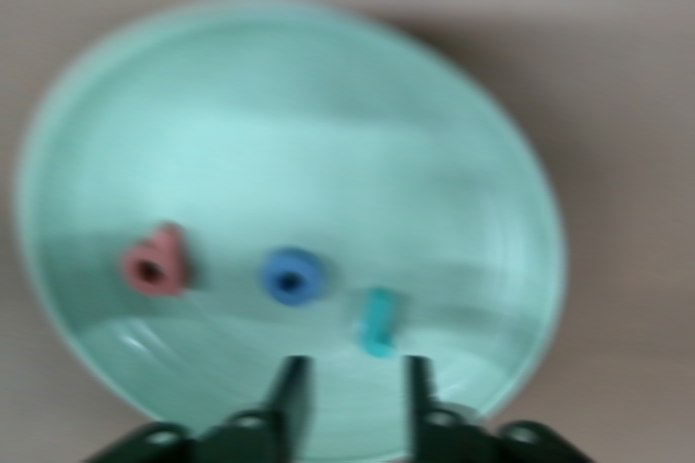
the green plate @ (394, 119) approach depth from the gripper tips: 0.9 cm
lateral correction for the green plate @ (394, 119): Right
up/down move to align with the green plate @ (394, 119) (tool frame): 9.3 cm up
